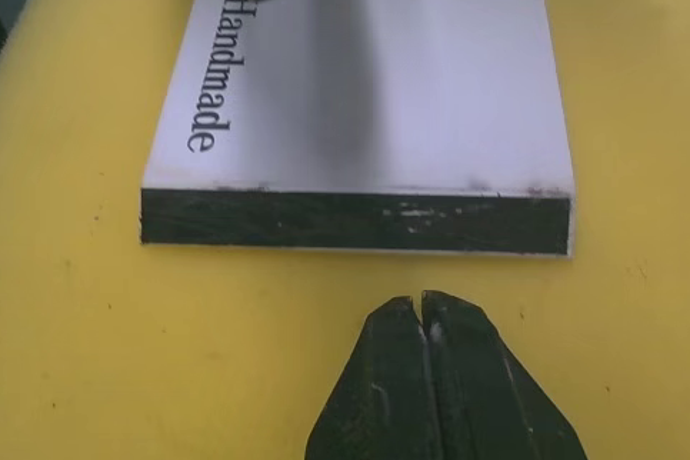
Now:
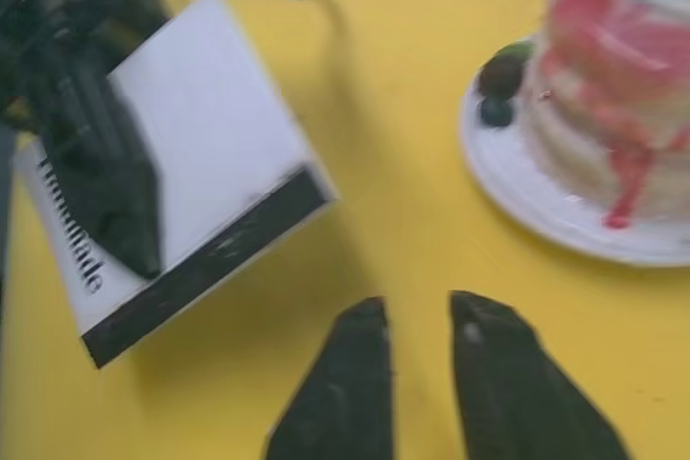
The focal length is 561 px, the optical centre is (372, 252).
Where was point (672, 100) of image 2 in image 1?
out of view
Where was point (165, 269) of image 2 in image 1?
moved
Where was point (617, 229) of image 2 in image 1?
out of view
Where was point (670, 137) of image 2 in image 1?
out of view
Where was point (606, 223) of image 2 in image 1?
out of view
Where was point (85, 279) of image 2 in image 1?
moved
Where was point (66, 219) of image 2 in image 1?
moved
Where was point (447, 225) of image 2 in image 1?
out of view
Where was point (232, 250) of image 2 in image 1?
moved
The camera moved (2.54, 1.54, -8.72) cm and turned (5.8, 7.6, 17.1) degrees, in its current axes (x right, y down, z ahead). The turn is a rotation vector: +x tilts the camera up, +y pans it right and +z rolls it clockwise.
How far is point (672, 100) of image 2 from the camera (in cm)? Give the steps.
Same point in image 1: out of view, so can't triangulate
Estimated depth ≈ 14.5 cm
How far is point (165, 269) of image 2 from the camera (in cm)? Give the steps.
Same point in image 1: it moved, so can't triangulate
Estimated depth ≈ 14.9 cm
